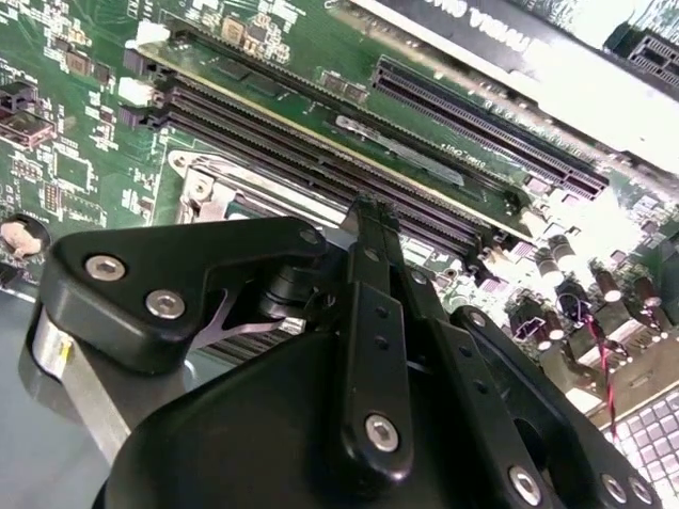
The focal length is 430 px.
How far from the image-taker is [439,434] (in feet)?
0.251

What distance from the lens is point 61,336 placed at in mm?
71

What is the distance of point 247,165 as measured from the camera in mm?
172

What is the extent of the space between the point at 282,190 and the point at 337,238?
57 mm

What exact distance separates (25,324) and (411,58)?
0.232 metres

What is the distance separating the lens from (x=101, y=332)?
0.068m

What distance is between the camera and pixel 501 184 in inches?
6.20

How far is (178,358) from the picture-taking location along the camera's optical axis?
7.2cm

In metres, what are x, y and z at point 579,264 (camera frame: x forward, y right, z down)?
(0.177, 0.101, 0.004)

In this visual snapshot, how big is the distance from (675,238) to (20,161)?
0.278 meters

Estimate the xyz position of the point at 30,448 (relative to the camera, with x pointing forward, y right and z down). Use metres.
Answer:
(0.185, -0.136, 0.086)

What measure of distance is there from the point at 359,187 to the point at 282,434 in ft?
0.387

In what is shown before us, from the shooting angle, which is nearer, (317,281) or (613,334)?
(317,281)

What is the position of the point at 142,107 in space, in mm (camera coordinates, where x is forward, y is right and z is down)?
(150, -71, -53)

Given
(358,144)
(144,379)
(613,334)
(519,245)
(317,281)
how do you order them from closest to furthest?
(144,379), (317,281), (358,144), (519,245), (613,334)

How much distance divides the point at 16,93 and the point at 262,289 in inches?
5.41

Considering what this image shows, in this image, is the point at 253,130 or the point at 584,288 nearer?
the point at 253,130

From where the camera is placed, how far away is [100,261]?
0.072 metres

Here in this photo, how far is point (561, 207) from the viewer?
0.164m

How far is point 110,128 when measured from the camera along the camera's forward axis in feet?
0.562

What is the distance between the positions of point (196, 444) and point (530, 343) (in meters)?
0.188

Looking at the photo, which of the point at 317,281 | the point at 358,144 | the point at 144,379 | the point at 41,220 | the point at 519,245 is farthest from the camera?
the point at 41,220
